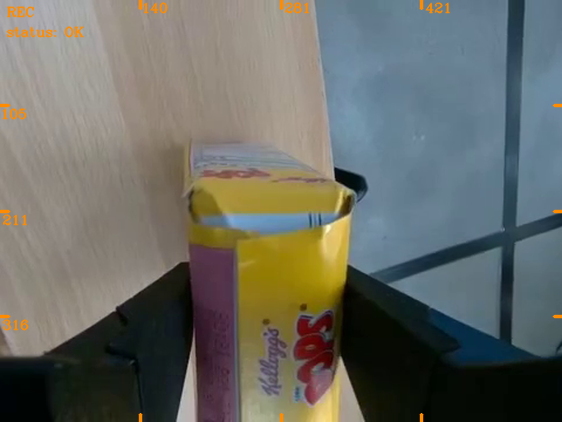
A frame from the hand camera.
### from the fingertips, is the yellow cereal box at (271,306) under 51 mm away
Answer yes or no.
yes

